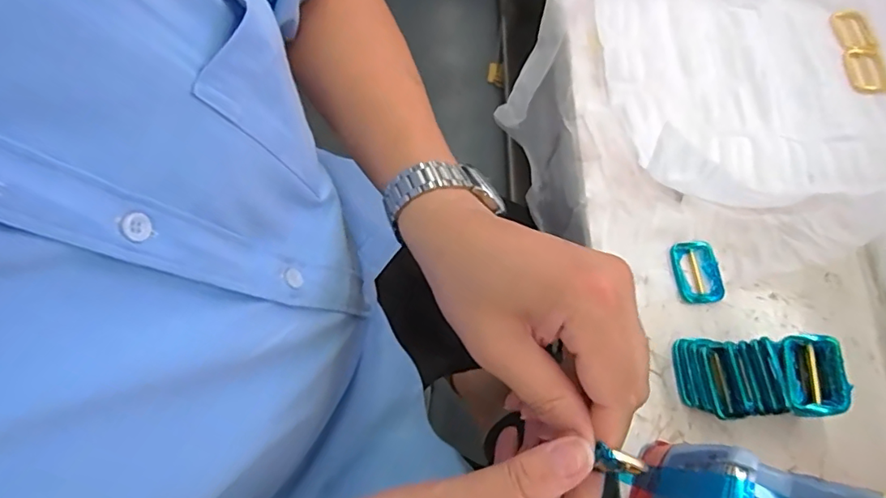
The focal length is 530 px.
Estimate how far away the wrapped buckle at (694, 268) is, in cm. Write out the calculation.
Edge pixels: (688, 241), (704, 304)
True size: about 4.5 cm
Size in pixels = sqrt((704 - 688)^2 + (304 - 241)^2) = 65 px
Distance = focal length * true size / size in pixels = 530 * 4.5 / 65 = 36.7 cm
